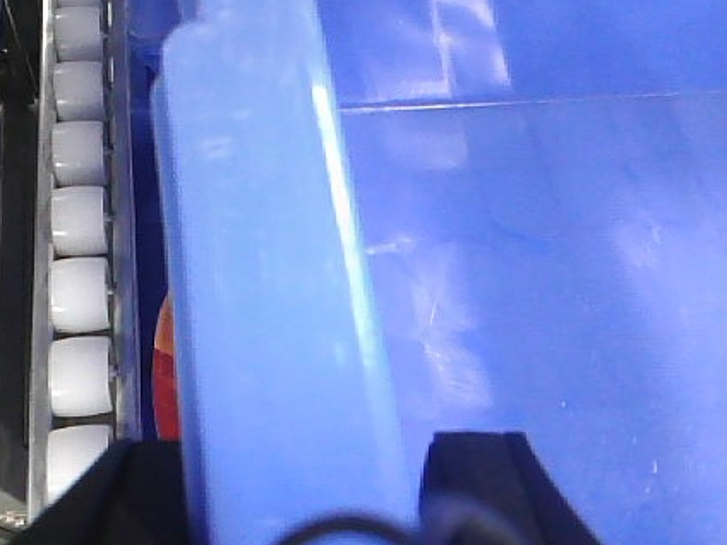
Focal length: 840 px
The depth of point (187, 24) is 10.9 cm.
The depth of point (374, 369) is 9.1 cm.
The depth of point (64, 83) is 40.3 cm.
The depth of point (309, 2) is 11.4 cm.
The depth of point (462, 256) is 29.9 cm.
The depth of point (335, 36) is 28.3 cm.
